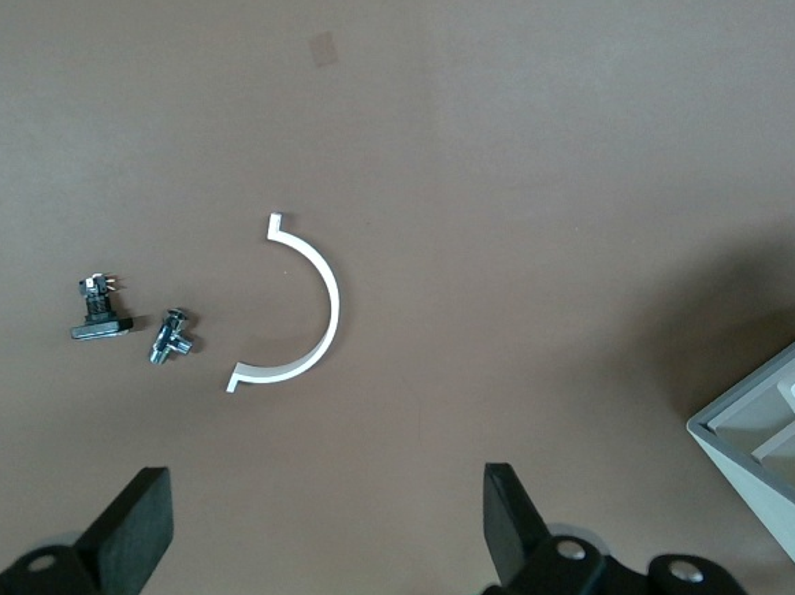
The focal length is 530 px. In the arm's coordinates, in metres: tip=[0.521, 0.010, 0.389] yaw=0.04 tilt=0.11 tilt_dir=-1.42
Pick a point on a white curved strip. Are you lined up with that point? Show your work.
White curved strip: at (245, 372)
Where the gripper would land: (349, 260)
Offset right in the picture ~ -0.113 m
Offset up in the picture ~ -0.116 m
Picture right, in the arm's axes = (cos(yaw), sin(yaw)) = (cos(0.04), sin(0.04)) = (0.999, 0.040)
Picture up, in the arm's axes = (-sin(yaw), cos(yaw)) = (-0.040, 0.999)
Move = offset right * picture right + offset up * picture up = -0.113 * (0.999, 0.040) + (-0.116) * (-0.040, 0.999) = (-0.108, -0.120) m
Goal = tip + move = (0.521, 0.010) + (-0.108, -0.120) = (0.413, -0.110) m
Length of the move = sqrt((-0.108)**2 + (-0.120)**2) = 0.161 m
Lined up (within 0.02 m)? 0.161 >= 0.02, so no
